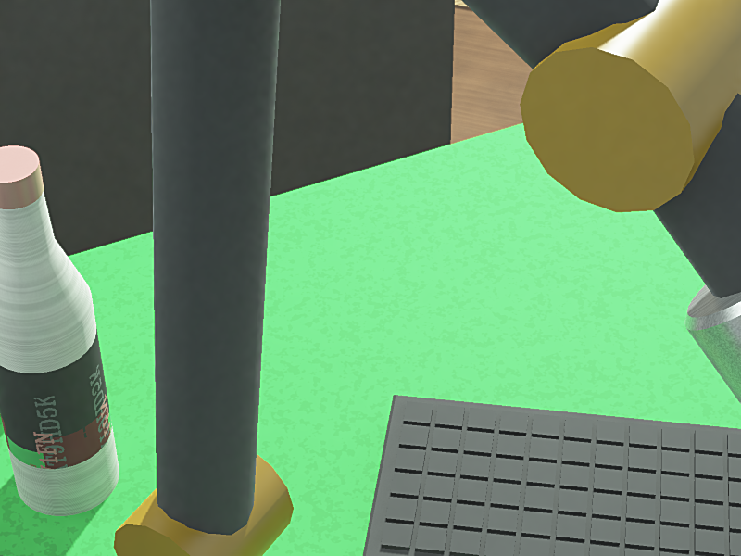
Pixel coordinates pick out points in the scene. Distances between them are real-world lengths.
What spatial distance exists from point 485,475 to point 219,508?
0.241 metres

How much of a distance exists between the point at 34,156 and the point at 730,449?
0.432 metres

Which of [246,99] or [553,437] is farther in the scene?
[553,437]

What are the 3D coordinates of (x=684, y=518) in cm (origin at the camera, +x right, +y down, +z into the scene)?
(17.5, 13.4, 93.1)

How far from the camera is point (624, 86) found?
503mm

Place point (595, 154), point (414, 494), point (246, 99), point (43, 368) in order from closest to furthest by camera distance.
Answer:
1. point (595, 154)
2. point (246, 99)
3. point (43, 368)
4. point (414, 494)

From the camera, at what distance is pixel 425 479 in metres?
0.958

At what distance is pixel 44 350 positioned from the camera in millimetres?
873

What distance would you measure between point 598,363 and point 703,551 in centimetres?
17.0

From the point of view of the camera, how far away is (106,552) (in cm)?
93.8

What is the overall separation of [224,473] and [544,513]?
0.258m

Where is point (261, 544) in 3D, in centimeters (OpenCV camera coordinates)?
(-5.2, 12.6, 79.1)

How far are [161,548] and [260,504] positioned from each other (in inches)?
2.04

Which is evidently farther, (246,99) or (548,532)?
(548,532)

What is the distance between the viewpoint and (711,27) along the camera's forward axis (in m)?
0.518

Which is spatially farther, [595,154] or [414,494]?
[414,494]

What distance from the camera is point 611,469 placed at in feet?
3.146

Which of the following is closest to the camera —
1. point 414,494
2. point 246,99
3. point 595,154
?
point 595,154

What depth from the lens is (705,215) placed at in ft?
1.719

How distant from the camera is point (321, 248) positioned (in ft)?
3.722

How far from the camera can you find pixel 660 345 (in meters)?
1.061

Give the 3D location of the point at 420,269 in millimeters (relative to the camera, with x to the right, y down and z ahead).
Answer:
(33, -6, 1118)

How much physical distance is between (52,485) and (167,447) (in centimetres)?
23.0
